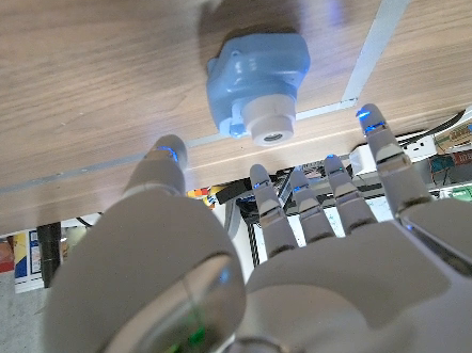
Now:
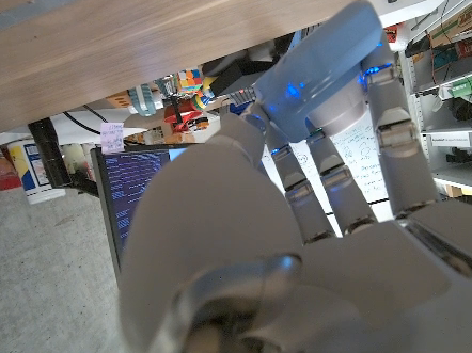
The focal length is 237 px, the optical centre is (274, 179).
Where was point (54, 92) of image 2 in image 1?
[67, 210]
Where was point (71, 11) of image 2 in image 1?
[93, 174]
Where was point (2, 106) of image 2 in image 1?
[15, 220]
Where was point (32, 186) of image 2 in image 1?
[24, 274]
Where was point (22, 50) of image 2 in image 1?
[44, 194]
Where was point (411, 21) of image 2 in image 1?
hidden
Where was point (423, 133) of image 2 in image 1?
hidden
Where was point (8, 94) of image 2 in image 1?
[22, 214]
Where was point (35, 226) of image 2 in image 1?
[13, 315]
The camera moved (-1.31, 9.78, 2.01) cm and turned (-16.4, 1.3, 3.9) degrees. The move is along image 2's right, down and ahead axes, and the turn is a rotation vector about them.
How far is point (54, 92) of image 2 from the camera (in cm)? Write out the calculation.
Match in image 1: (67, 210)
Lens distortion: small, but non-square pixels can throw off triangulation
Depth by eye ≈ 43.0 cm
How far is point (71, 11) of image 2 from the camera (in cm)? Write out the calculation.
Match in image 1: (93, 174)
Lens distortion: small, but non-square pixels can throw off triangulation
Depth by eye ≈ 26.2 cm
